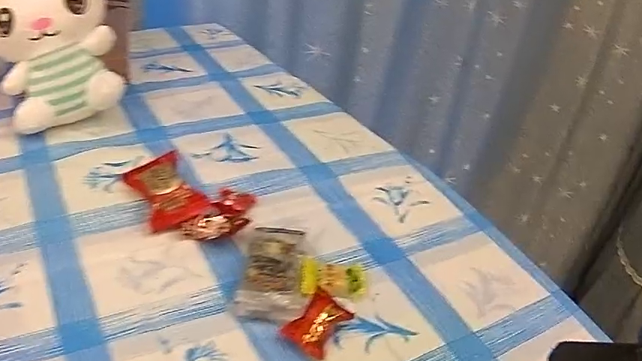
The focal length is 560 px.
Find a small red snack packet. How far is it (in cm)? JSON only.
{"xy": [310, 331], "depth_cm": 35.7}
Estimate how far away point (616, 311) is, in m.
1.170
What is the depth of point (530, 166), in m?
1.220
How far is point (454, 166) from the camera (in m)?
1.156
